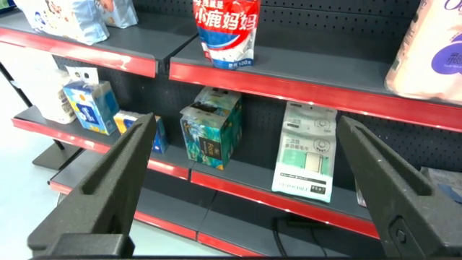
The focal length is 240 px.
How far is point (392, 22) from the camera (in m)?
0.577
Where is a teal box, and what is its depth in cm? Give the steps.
Pixel: (90, 97)
Opposite edges: (84, 82), (110, 134)
Size in the image = sqrt((110 - 84)^2 + (134 - 82)^2) = 58 px
Physical size: about 19.5 cm
Distance from the camera = focal length * physical size / size in the image = 240 * 19.5 / 58 = 80.7 cm
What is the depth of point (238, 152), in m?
0.821
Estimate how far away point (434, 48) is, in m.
0.357
